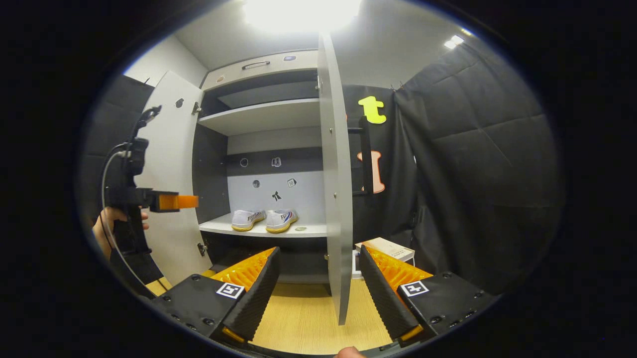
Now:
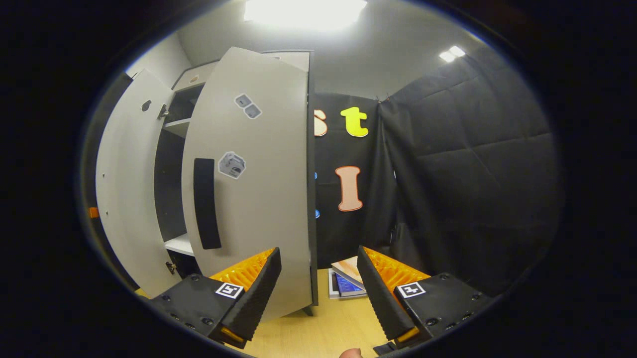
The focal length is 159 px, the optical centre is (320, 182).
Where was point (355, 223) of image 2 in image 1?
[378, 206]
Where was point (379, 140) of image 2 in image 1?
[398, 126]
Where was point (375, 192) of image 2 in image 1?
[397, 175]
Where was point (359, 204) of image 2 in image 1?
[381, 187]
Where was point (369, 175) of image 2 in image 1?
[390, 159]
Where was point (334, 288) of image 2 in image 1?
[357, 268]
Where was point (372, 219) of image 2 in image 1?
[394, 201]
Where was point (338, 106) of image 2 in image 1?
[356, 96]
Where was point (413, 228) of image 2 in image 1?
[433, 210]
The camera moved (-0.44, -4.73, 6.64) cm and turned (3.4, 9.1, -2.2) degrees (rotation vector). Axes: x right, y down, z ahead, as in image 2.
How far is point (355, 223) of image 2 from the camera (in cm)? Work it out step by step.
In image 1: (378, 206)
Lens distortion: too large to triangulate
Depth by eye: about 98.8 cm
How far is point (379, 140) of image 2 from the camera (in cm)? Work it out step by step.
In image 1: (398, 126)
Lens distortion: too large to triangulate
Depth by eye: about 108.1 cm
